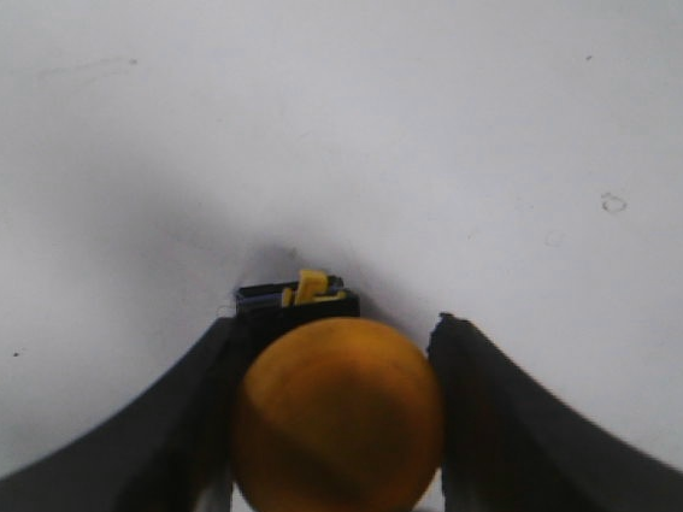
Which would the camera see as farther away: the spot at (157, 92) or the yellow button located at (339, 425)? spot at (157, 92)
Can you tell me whether the spot at (543, 377) or the spot at (66, 386) is closer to the camera? spot at (66, 386)
Give me the range from the camera to the spot at (71, 334). (Unit: cm) Just the number. 16.4
